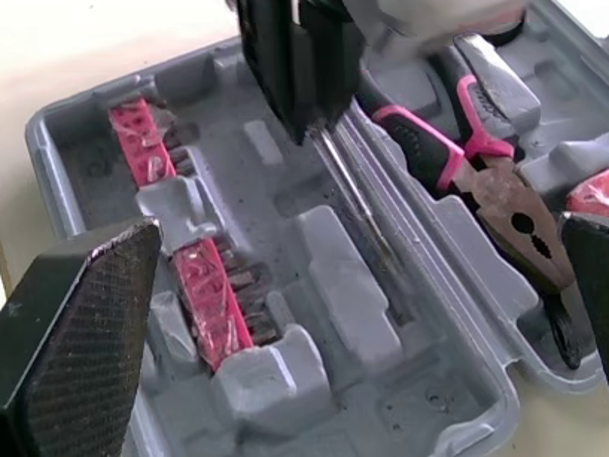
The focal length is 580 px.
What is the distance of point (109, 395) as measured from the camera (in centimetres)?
7.9

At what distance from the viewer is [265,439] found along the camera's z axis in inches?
7.74

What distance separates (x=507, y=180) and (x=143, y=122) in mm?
152

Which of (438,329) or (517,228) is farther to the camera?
(517,228)

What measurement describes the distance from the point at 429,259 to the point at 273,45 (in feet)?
0.305

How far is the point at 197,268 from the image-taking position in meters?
0.216

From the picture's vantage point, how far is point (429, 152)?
0.235 meters

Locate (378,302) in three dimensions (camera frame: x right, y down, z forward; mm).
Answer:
(26, 26, 209)

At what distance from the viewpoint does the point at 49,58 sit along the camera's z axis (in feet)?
0.958

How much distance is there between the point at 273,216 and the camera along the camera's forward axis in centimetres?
23.7

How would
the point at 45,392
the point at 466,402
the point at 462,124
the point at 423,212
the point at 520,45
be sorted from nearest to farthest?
the point at 45,392 < the point at 466,402 < the point at 423,212 < the point at 462,124 < the point at 520,45

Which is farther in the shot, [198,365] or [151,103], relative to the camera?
[151,103]

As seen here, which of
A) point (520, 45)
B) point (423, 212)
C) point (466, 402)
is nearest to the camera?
point (466, 402)

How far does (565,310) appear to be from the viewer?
210 mm

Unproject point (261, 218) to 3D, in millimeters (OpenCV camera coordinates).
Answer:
(-18, -4, 237)

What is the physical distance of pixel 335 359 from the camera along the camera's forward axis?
0.207 meters

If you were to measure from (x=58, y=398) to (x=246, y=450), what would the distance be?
0.464ft

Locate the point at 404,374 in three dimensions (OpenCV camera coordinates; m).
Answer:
(0.033, 0.049, 0.202)

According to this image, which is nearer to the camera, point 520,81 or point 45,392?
point 45,392

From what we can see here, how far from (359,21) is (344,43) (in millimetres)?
72

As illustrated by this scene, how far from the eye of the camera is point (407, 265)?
0.214 m

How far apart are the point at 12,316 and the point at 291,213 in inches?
6.81

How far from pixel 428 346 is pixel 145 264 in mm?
132
